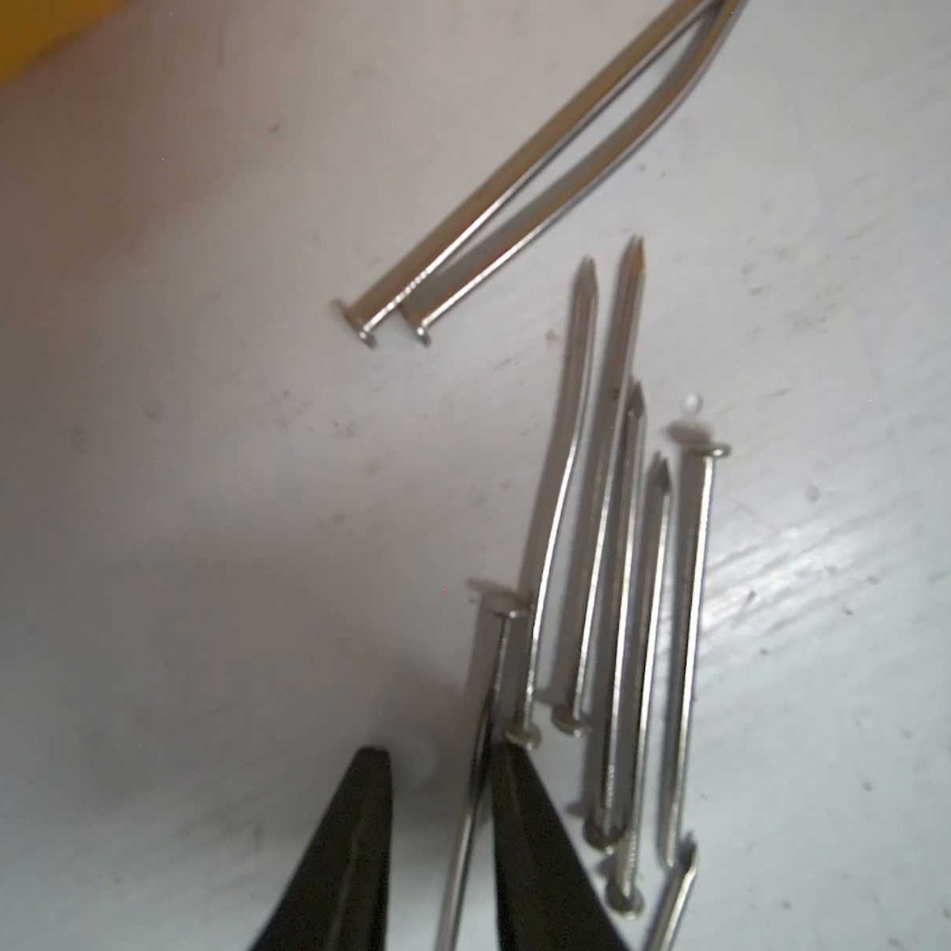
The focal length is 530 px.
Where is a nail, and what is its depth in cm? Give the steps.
Location: (593, 532)
Edges: (570, 734), (635, 238)
Span in the image = √((635 − 570)² + (734 − 238)²) = 500 px
Physical span ≈ 7.5 cm
Distance from the camera = focal length × physical span ÷ span in the image = 530 × 7.5 ÷ 500 = 8.0 cm
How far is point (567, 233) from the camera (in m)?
0.079
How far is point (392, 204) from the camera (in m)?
0.078
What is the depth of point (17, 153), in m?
0.078
